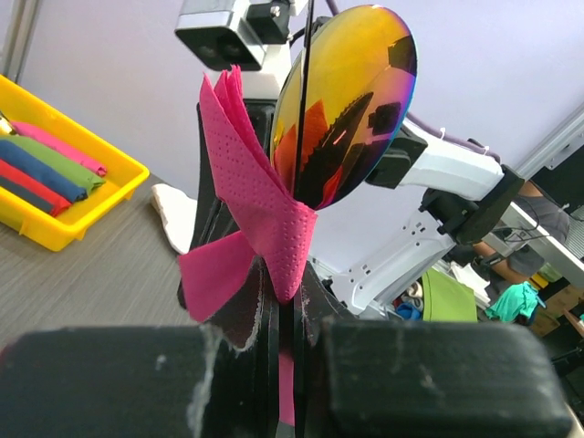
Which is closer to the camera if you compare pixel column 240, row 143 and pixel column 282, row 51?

Pixel column 240, row 143

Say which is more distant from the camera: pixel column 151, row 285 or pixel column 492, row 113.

Pixel column 492, row 113

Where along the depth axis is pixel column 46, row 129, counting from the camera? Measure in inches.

25.7 inches

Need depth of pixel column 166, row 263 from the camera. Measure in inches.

24.5 inches

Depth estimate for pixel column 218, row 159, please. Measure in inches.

4.4 inches

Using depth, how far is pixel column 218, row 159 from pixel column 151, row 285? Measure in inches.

20.3 inches

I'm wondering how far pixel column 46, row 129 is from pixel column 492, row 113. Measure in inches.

34.3 inches

